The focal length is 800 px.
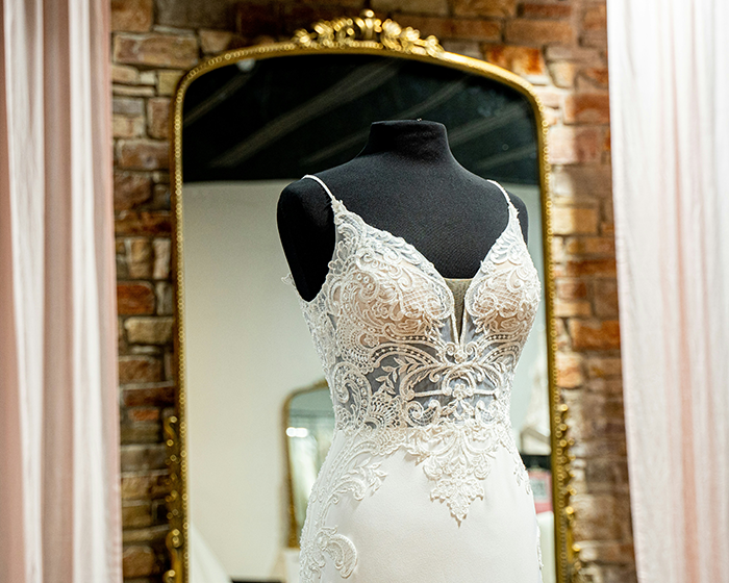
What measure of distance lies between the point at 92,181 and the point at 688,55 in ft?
5.50

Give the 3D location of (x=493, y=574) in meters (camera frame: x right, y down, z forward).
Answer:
(0.20, 0.43, 1.22)

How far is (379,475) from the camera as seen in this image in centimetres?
123

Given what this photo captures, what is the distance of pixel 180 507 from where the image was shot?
2.10 m

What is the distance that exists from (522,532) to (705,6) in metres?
1.71

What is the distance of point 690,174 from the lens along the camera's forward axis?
2281 mm

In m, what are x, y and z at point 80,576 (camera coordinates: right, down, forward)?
(-0.68, 0.69, 1.94)

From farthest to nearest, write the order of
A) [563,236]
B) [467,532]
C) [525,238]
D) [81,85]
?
[563,236] → [81,85] → [525,238] → [467,532]

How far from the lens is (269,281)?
2.15 metres

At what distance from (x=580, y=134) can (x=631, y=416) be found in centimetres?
88

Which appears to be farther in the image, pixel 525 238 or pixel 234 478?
pixel 234 478

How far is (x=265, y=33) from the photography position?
2.30m

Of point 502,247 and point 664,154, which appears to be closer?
point 502,247

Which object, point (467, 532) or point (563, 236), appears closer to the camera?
point (467, 532)

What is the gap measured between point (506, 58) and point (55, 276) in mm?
1461

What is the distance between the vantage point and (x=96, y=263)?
2039 millimetres

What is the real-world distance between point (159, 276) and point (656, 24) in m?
1.58

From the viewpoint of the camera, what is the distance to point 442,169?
55.1 inches

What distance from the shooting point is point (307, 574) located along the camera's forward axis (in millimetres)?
1287

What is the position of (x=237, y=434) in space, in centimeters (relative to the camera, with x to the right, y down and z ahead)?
(-34, 38, 213)

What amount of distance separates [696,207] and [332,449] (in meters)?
1.45

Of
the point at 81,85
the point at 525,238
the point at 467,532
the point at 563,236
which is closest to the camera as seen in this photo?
the point at 467,532

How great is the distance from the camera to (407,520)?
121 centimetres
